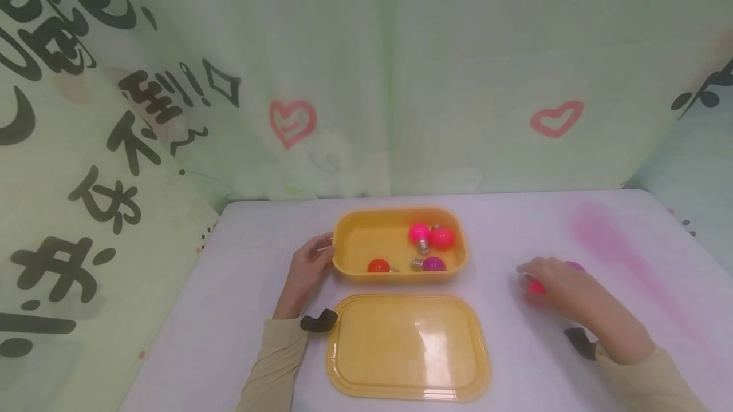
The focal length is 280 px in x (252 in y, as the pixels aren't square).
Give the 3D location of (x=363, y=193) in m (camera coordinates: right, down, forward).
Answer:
(0.018, -0.033, 0.697)

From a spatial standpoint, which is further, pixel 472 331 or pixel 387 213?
pixel 387 213

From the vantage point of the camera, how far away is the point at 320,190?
2.270 feet

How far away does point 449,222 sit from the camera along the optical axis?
59.4 centimetres

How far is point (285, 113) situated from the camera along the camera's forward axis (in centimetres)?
55.3

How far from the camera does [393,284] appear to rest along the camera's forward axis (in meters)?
0.515

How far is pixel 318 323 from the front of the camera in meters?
0.446

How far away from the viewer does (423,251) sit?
54.7 cm

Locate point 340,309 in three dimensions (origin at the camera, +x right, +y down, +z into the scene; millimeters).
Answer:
(-30, 205, 497)

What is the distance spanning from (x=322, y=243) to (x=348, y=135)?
24.7cm

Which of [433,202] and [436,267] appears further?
[433,202]

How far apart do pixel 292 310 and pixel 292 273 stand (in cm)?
6.4

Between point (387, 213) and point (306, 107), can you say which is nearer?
point (306, 107)

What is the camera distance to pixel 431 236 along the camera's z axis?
0.568m

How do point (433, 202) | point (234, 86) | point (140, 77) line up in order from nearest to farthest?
point (234, 86) → point (140, 77) → point (433, 202)

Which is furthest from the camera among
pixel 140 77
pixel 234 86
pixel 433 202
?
pixel 433 202

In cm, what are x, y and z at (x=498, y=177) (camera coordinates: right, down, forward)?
(31.9, -7.0, 62.9)

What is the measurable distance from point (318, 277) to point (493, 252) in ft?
1.130

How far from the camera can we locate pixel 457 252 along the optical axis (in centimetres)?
54.1

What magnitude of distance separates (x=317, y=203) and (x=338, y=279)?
0.244 m

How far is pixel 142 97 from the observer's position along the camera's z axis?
20.37 inches

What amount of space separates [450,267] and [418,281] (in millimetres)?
68

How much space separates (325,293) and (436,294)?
20.2 cm
